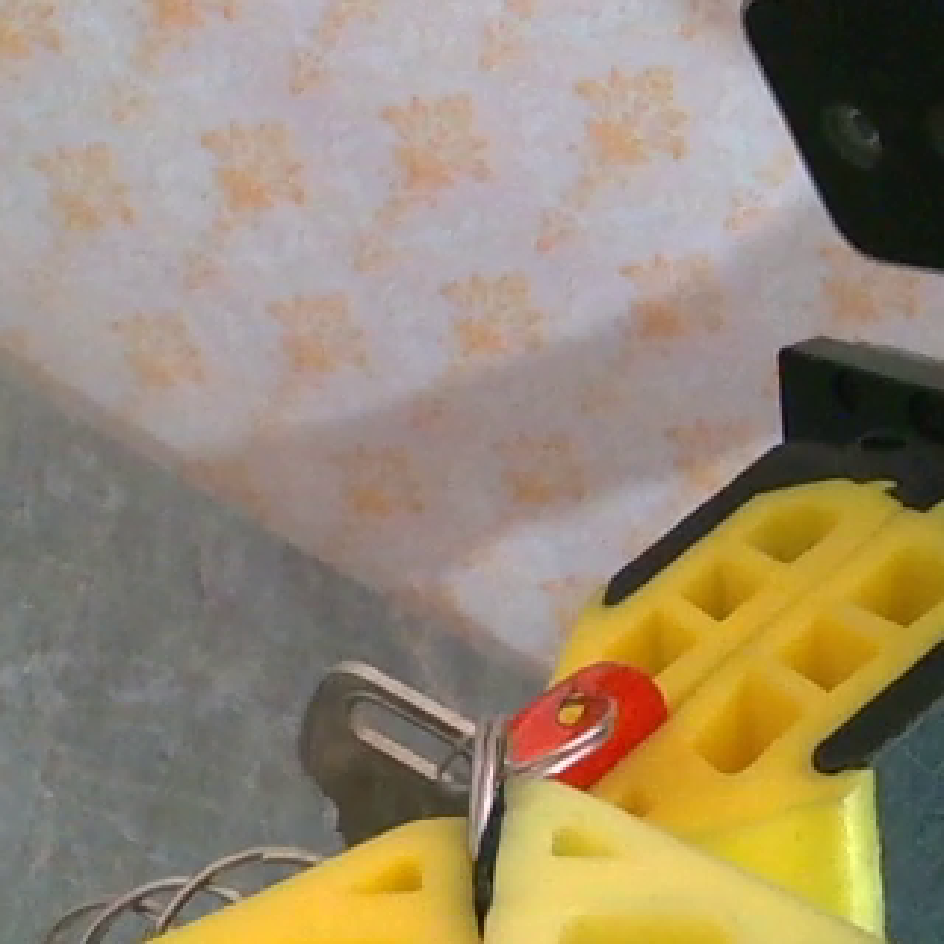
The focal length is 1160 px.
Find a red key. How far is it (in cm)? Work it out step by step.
Pixel: (612, 691)
Edge pixels: (552, 689), (615, 764)
Apparent size = √((615 - 552)² + (764 - 689)²) = 98 px
True size ≈ 1.1 cm
Depth = focal length × true size / apparent size = 1160 × 1.1 / 98 = 13.0 cm
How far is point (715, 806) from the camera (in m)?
0.12
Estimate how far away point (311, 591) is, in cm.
61.7
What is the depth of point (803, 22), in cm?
13.9
